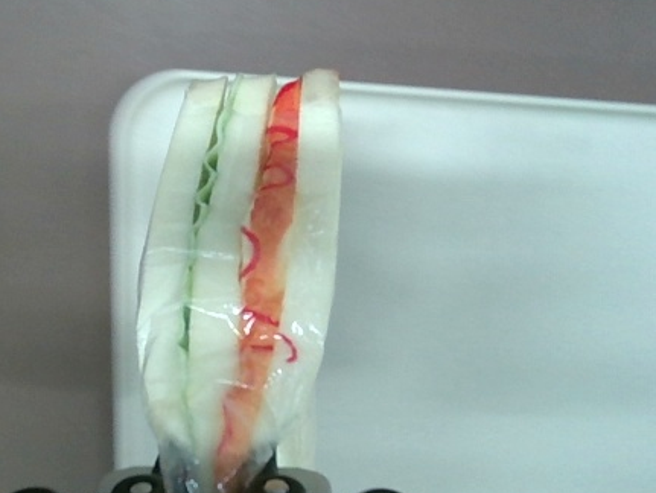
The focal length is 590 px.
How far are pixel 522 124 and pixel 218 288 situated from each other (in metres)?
0.214

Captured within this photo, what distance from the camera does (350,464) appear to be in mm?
349

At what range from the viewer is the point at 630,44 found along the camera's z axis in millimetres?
298

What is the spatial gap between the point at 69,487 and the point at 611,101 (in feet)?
1.197

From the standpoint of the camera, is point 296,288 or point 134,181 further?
point 134,181

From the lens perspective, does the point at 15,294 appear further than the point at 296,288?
Yes

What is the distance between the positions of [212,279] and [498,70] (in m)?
0.210

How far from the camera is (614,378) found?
1.145ft

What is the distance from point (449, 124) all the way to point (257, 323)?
0.194m

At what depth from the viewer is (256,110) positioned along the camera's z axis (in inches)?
6.91

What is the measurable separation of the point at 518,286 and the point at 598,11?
0.140 meters

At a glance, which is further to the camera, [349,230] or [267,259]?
[349,230]

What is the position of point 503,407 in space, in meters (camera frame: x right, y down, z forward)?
(0.099, 0.092, 0.348)

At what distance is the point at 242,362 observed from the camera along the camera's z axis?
0.132m

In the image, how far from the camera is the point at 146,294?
14.1cm

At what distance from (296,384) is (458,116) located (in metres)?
0.201

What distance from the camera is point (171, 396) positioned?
0.422 ft

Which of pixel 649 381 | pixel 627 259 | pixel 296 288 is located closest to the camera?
pixel 296 288

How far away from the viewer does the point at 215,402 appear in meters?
0.128

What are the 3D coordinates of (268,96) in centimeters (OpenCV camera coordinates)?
(-1.8, -4.6, 18.0)

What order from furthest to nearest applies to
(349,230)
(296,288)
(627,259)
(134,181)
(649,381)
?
(649,381)
(627,259)
(349,230)
(134,181)
(296,288)

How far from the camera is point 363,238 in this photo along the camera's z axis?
310 mm

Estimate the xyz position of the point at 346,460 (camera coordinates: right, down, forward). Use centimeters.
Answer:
(1.0, 12.6, 34.8)
